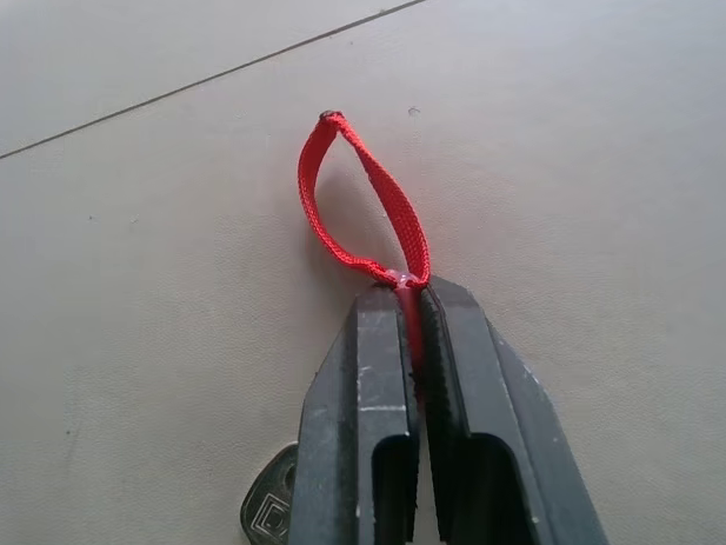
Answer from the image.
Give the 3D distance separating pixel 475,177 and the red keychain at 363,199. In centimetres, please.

2.9 cm

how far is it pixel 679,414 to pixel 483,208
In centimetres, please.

5.9 cm

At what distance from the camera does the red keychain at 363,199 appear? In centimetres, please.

12.2 cm

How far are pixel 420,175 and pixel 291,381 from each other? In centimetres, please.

6.1 cm

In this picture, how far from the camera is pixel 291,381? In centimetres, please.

10.3 cm

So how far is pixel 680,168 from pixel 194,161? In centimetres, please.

13.1 cm

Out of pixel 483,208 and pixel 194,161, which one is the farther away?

Pixel 194,161

